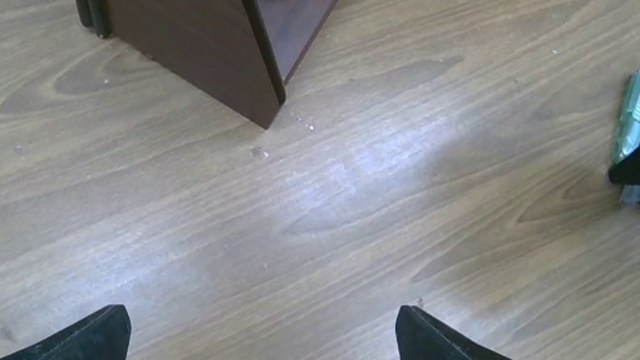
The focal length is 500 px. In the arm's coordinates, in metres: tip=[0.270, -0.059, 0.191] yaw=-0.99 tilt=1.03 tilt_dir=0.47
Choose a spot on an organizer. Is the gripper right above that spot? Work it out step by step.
Organizer: pixel (205, 10)
Where the gripper would land: (221, 322)
Offset right in the picture ~ -0.017 m
Offset up in the picture ~ 0.150 m
Picture right, in the arm's axes = (cos(yaw), sin(yaw)) = (cos(-0.99), sin(-0.99)) = (0.549, -0.836)
Picture up, in the arm's axes = (-sin(yaw), cos(yaw)) = (0.836, 0.549)
Move = offset right * picture right + offset up * picture up = -0.017 * (0.549, -0.836) + 0.150 * (0.836, 0.549) = (0.116, 0.097) m
Goal = tip + move = (0.270, -0.059) + (0.116, 0.097) = (0.386, 0.038) m
Length of the move = sqrt(0.116**2 + 0.097**2) = 0.151 m
Lined up (within 0.02 m)? 0.151 >= 0.02, so no
